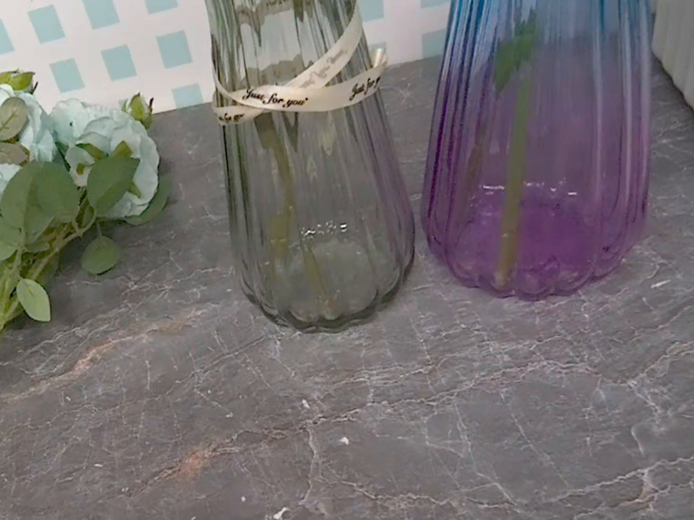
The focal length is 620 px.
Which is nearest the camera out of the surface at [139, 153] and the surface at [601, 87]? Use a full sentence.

Measured from the camera, the closer of the surface at [139, 153] and the surface at [601, 87] is the surface at [601, 87].

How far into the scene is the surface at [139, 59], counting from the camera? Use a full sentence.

From the viewpoint of this photo, the surface at [139, 59] is 614 millimeters away.

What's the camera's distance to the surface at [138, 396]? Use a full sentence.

Seen from the camera, the surface at [138, 396] lies at a depth of 345 millimeters.

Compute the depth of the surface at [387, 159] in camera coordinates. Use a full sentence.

Relative to the camera, the surface at [387, 159] sits at a depth of 332 millimeters.

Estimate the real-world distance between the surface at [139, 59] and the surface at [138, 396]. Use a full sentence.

The surface at [139, 59] and the surface at [138, 396] sit about 388 millimeters from each other.

